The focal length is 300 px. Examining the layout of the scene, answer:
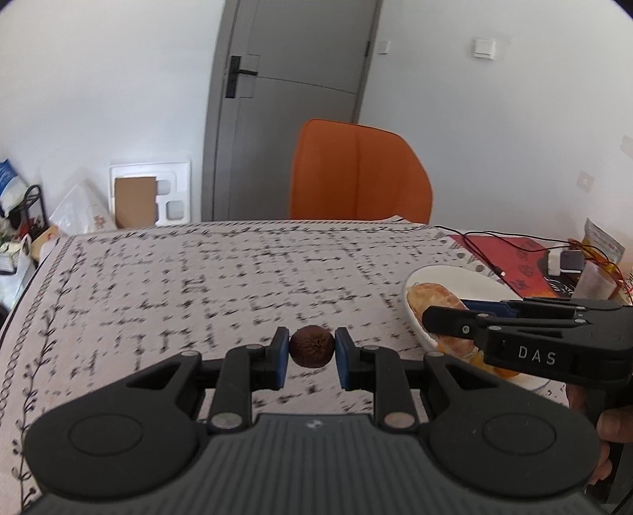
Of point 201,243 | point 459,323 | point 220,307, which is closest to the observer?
point 459,323

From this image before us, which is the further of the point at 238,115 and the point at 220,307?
the point at 238,115

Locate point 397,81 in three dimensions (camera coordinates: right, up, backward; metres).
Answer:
(0.438, 0.953, -1.281)

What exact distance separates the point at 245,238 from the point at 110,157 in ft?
4.546

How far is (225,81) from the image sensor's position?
1.256 meters

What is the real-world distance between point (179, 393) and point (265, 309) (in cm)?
22.2

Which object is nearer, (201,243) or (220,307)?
(220,307)

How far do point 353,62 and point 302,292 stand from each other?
166.8cm

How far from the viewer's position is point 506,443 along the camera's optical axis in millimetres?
44

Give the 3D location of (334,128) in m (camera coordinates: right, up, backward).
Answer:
(0.056, 0.362, -0.730)

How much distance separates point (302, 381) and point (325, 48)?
1.716m

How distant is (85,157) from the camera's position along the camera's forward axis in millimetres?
1147

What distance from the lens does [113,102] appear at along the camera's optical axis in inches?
42.39

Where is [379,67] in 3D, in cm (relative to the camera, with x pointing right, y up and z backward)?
(37.7, 112.8, -139.1)

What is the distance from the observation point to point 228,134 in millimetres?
1424

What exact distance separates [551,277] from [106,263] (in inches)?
33.72

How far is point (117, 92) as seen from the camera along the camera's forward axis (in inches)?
41.61

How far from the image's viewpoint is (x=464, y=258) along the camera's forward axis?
476 mm

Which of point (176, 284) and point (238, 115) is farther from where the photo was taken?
point (238, 115)

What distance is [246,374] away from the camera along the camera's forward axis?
81 mm

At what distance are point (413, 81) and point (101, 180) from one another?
67.33 inches

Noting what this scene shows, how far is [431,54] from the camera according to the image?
1033 mm

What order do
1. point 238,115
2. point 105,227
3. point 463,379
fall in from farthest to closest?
1. point 238,115
2. point 105,227
3. point 463,379
